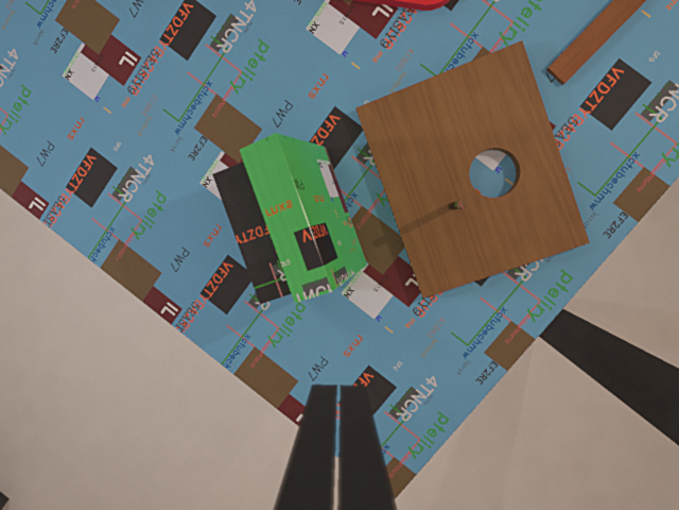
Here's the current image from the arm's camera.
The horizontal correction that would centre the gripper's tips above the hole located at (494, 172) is 14.6cm.
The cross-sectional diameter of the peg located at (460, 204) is 0.7cm.
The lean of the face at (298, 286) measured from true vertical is 79°.
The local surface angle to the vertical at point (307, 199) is 12°.
